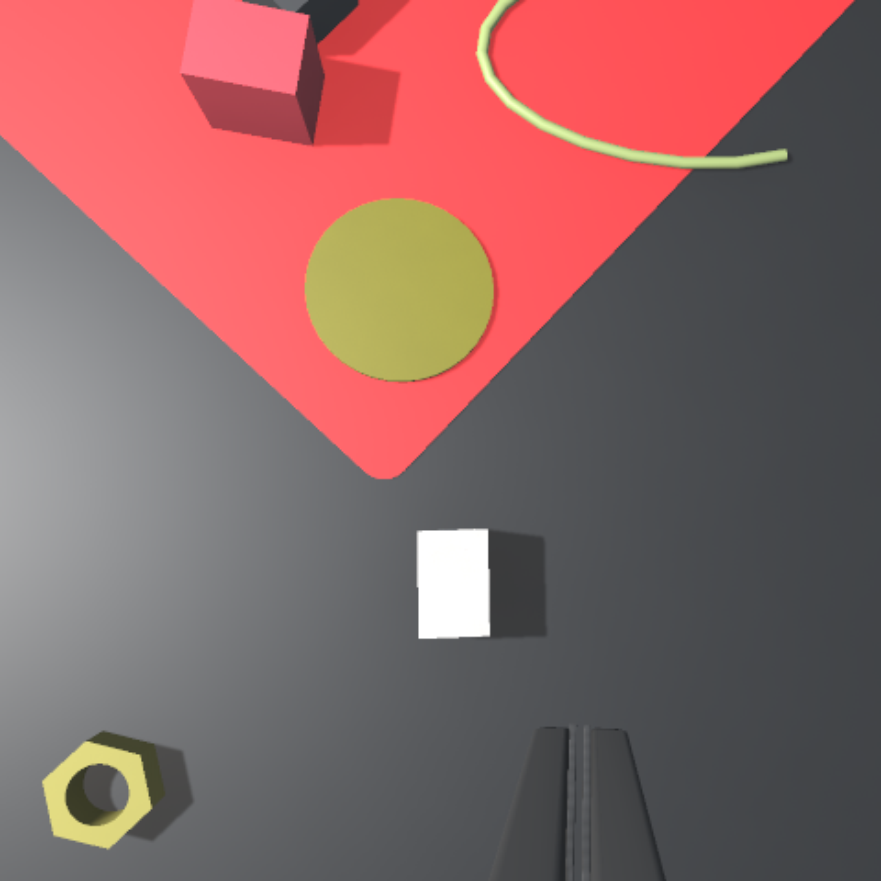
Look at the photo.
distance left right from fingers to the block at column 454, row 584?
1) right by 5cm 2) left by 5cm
2)
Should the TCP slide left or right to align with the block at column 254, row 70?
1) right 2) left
2)
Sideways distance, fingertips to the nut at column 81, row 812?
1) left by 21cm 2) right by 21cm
1)
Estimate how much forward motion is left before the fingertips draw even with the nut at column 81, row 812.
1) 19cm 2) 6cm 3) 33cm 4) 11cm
1)
